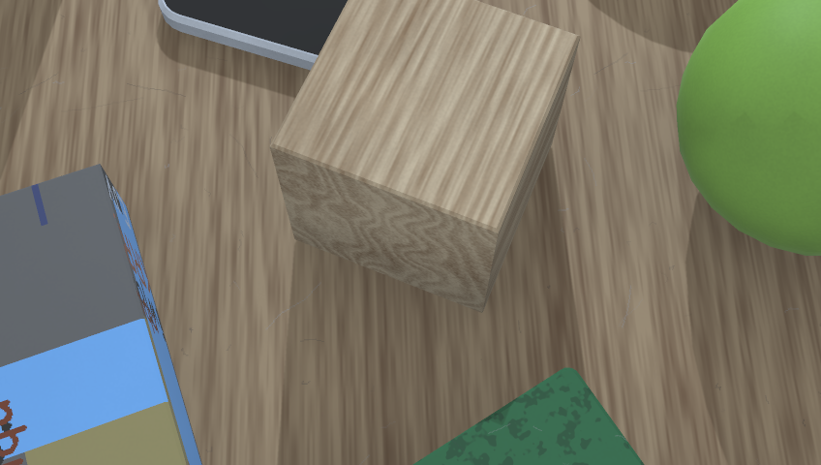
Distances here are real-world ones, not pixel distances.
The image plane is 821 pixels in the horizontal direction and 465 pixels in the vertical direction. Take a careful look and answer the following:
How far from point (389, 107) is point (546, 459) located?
90 mm

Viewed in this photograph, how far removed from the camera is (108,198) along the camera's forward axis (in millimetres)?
265

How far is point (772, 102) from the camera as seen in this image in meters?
0.24

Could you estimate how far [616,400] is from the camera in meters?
0.27

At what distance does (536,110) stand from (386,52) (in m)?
0.04

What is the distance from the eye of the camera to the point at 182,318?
0.927 ft

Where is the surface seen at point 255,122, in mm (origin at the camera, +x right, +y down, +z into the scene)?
(-47, -33, 307)

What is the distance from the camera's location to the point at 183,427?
25.4 cm

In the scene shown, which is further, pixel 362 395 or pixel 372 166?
pixel 362 395

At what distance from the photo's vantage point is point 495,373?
0.906 feet

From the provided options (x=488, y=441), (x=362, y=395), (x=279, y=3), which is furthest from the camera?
(x=279, y=3)

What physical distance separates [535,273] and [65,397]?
12.9 centimetres

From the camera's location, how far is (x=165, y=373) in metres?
0.26

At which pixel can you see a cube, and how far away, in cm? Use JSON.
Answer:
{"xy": [423, 139], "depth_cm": 24.0}

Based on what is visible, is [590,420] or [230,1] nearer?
[590,420]

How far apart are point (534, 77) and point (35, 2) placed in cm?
17.2

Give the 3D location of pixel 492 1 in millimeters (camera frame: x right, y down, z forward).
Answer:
(26, -73, 324)

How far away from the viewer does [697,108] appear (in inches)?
10.16
